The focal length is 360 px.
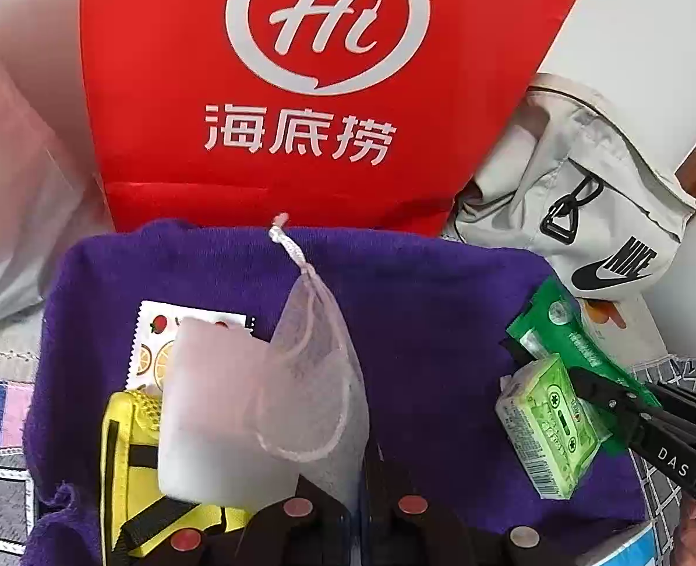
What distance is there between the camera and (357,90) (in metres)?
0.155

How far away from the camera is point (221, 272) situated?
19.0 centimetres

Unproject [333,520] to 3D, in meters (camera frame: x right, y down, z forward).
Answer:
(-0.004, 0.056, 0.072)

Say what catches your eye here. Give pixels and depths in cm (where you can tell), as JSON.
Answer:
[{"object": "red paper bag", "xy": [298, 80], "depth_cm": 14.6}, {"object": "purple towel", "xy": [414, 313], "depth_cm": 23.1}, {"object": "frosted white block", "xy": [216, 418]}, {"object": "fruit-print card", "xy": [152, 348], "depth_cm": 16.2}, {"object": "translucent mesh drawstring pouch", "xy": [315, 371]}]

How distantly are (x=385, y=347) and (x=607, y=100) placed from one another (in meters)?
0.248

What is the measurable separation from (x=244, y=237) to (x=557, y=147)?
8.76 inches

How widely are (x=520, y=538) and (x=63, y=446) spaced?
167 mm

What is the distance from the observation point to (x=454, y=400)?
201mm

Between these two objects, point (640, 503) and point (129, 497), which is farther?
point (640, 503)

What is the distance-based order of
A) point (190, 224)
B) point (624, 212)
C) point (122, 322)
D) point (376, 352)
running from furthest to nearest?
point (624, 212) → point (376, 352) → point (190, 224) → point (122, 322)

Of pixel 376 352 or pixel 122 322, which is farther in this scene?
pixel 376 352

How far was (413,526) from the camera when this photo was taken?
0.213ft

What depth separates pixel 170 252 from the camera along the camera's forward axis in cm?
17.6

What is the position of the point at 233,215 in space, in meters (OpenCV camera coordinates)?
(-0.067, -0.041, 0.204)

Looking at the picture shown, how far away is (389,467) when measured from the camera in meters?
0.089

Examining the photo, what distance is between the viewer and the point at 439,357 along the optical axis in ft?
0.712

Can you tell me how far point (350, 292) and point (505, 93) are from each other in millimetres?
152

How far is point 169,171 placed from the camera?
0.569 feet
